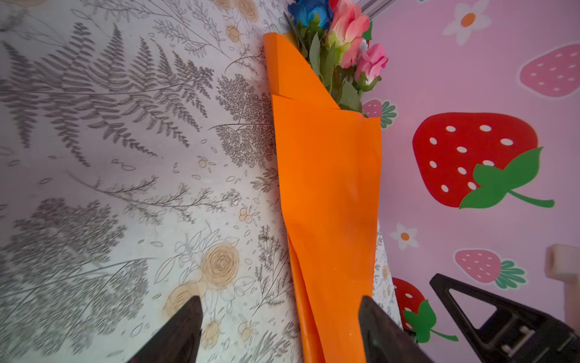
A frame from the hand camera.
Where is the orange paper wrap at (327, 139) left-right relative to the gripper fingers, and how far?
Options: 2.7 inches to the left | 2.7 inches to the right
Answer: 2.7 inches to the right
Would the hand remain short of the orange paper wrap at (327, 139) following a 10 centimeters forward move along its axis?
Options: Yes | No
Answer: Yes
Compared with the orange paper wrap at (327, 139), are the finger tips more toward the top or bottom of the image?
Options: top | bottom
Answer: bottom
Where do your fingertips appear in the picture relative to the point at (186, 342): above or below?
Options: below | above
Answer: above
